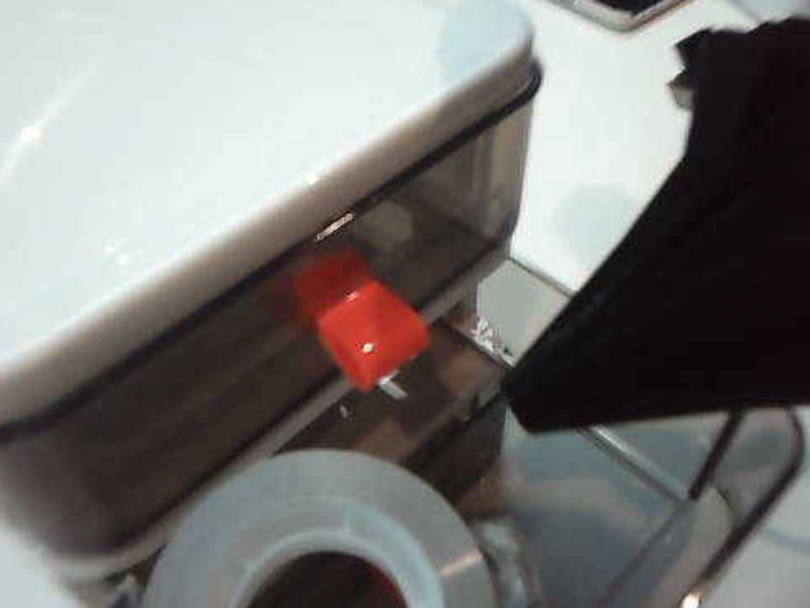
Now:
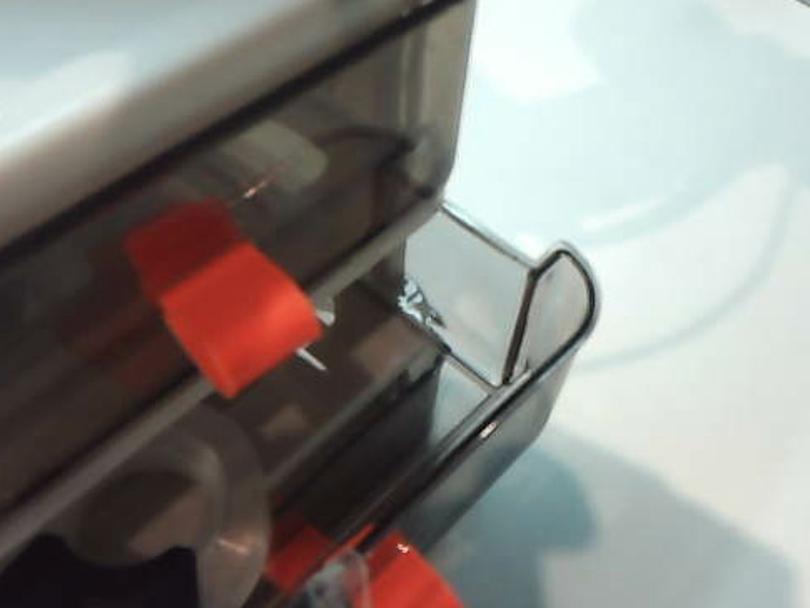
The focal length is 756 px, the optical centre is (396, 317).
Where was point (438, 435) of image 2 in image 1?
[507, 450]
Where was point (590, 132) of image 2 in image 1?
[636, 189]
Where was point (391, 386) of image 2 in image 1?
[465, 409]
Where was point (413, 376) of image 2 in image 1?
[483, 401]
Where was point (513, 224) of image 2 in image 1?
[568, 271]
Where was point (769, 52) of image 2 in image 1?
hidden
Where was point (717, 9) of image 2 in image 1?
hidden
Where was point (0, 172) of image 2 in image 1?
[239, 234]
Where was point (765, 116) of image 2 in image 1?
hidden
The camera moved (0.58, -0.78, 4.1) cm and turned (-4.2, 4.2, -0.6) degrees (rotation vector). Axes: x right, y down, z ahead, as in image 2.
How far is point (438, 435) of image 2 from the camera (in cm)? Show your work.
In image 1: (507, 450)
Lens distortion: small
With the camera's turn undone = (507, 450) rotated by (4.2, -4.2, 0.6) degrees = (449, 393)
Parallax in y = 393 - 435 = -42 px
Pixels from centre = 393 - 317 = 76 px
Depth = (focal length * move down - pixels from centre * move ahead) / parallax = (756 * (-0.78) - 76 * 4.1) / (-42) = (-589.68 - 311.6) / (-42) = -901.28 / (-42) = 21.5 cm
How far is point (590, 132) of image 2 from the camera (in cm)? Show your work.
In image 1: (636, 189)
Lens distortion: small
With the camera's turn undone = (636, 189) rotated by (4.2, -4.2, 0.6) degrees = (581, 137)
Parallax in x = 581 - 590 = -9 px, too small to triangulate
Depth by eye ~ 31.6 cm
